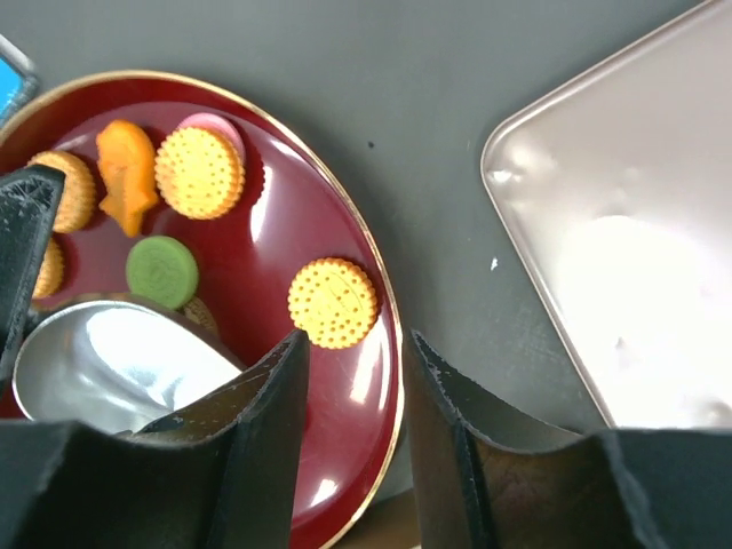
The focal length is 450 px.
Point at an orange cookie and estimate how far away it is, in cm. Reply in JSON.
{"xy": [332, 300], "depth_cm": 23.2}
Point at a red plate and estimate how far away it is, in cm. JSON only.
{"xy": [293, 217], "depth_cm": 24.1}
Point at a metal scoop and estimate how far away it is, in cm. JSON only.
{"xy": [112, 360], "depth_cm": 22.0}
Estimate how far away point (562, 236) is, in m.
0.21
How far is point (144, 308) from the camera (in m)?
0.20
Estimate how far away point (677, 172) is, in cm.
19.5
